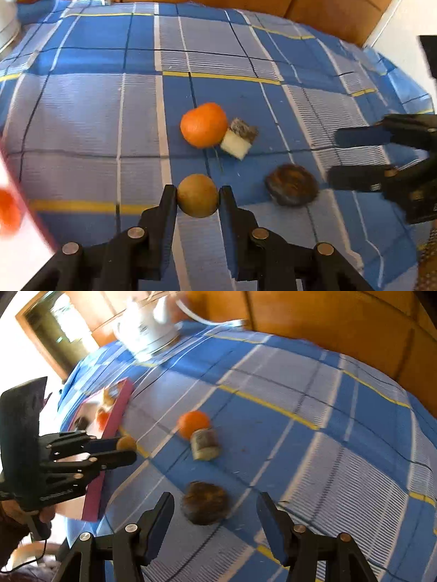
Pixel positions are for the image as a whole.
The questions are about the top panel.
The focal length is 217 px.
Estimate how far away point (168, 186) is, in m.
0.116
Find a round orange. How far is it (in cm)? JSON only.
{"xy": [204, 124], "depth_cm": 17.8}
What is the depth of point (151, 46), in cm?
27.3
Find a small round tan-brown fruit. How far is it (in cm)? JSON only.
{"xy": [197, 194], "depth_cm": 10.9}
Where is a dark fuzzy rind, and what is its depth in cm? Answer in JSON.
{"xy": [239, 138], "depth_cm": 18.3}
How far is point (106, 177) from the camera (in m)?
0.164
